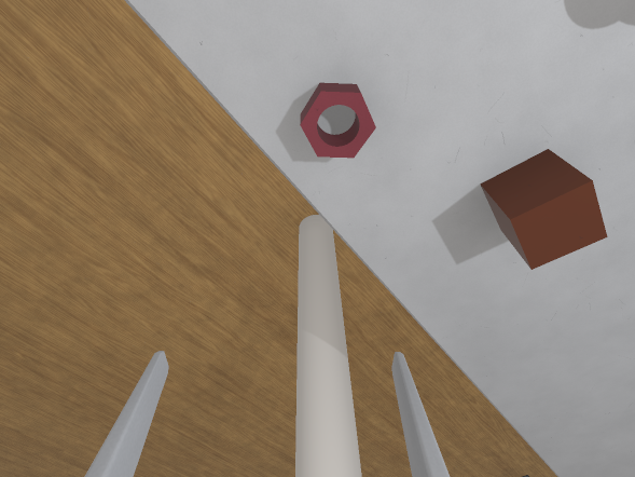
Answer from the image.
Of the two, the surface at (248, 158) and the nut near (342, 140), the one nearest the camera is the nut near (342, 140).
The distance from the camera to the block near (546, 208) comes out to 188 mm.
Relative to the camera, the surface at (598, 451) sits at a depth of 411 mm.
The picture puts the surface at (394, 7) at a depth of 170 mm.
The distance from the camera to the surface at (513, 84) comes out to 192 mm.
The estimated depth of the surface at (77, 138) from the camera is 853 mm.
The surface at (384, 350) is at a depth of 1310 mm.
